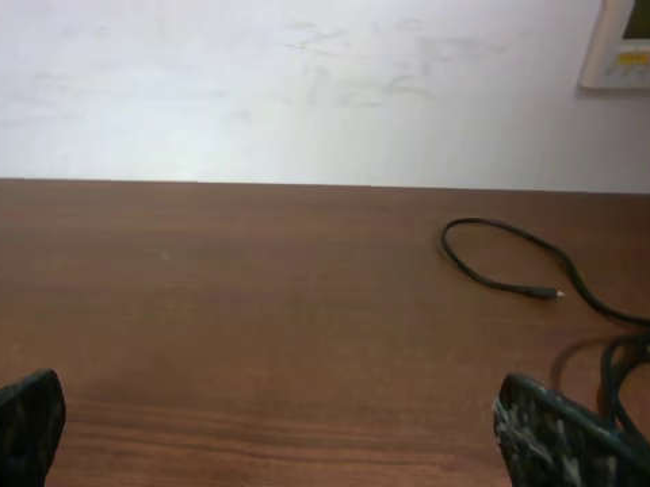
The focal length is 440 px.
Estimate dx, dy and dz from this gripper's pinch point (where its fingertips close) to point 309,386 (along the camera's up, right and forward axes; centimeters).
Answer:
(-6.7, -0.2, 21.9)

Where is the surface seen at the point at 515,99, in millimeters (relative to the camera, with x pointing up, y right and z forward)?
(183, 239, 580)

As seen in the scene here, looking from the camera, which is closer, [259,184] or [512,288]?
[512,288]

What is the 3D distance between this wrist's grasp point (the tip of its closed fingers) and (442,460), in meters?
0.218

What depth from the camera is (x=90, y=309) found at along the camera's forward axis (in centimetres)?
36.9

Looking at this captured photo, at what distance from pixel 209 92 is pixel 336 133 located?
6.91 inches

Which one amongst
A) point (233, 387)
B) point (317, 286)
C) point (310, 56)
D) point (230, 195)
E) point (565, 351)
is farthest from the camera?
point (230, 195)

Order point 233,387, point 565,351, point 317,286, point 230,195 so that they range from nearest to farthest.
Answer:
point 233,387 < point 565,351 < point 317,286 < point 230,195

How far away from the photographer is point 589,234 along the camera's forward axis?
539mm

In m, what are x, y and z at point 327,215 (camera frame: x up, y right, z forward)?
(0.034, 0.001, 0.549)

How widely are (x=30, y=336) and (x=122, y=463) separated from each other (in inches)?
6.19

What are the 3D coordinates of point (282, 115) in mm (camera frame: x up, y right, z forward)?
(169, -58, 579)

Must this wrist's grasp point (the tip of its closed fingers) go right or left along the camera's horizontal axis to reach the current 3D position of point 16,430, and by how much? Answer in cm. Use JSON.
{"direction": "left", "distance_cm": 4.6}

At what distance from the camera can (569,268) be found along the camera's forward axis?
0.467m

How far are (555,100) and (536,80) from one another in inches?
1.52

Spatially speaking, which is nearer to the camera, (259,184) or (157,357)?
(157,357)

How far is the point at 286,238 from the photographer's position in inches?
19.44

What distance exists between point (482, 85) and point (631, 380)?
1.233ft

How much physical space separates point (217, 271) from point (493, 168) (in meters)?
0.410

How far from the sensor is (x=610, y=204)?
614 millimetres

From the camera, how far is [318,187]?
62.2cm

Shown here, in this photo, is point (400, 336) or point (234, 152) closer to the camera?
point (400, 336)

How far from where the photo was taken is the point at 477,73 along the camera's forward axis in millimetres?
562

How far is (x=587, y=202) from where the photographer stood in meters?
0.619

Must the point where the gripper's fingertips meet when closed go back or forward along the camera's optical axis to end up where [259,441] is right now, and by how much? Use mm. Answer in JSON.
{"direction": "forward", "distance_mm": 179}

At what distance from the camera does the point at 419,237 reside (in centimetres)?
51.2

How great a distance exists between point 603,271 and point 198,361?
40.6 centimetres
